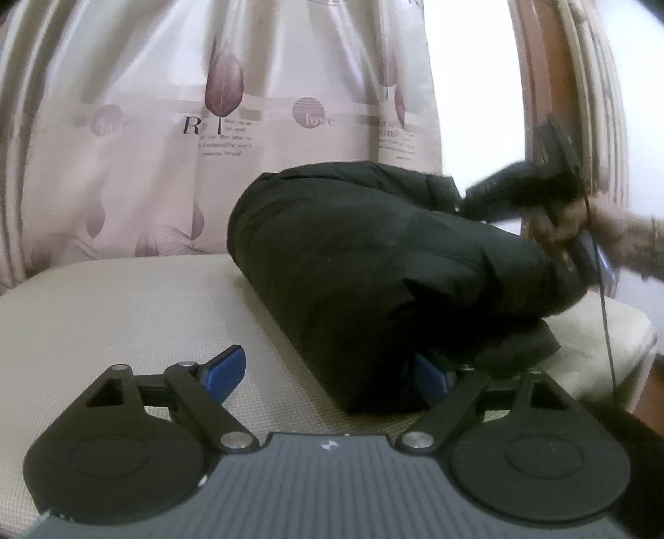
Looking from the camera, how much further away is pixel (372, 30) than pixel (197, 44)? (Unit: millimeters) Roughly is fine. 87
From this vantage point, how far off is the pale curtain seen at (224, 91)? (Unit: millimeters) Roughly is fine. 490
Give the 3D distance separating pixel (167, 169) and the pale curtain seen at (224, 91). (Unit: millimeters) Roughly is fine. 202
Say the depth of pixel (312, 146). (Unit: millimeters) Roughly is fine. 648
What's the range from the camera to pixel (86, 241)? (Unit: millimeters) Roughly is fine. 522
